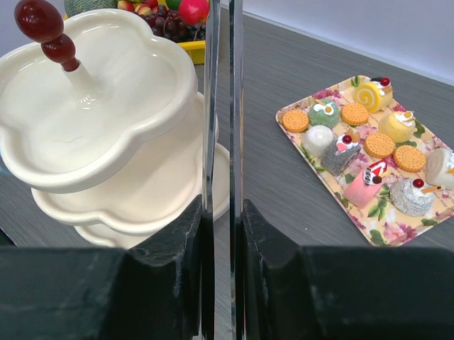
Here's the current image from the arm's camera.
- Horizontal centring check: should the pink pastry move left or right, with the camera held still?
- left
- Pretend the robot grabs the red knob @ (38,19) and brings it to the pink pastry. Does the gripper carry it left or right in the frame?
- right
- Which way across the photo must the floral tray @ (385,227) be dragged so that it reaches the red knob? Answer right or left.
- left
- To reach the red knob, which is stationary, would the pink pastry move closer to the camera or farther from the camera?
- closer
- Okay, so there's the floral tray @ (385,227). Is the red knob closer to the camera than that, or farther?
- closer
- To reach the pink pastry in this image, which way should the red knob go vertically?
- down
- Vertically in the frame, which direction is the floral tray @ (385,227) from the red knob: down or up?
- down
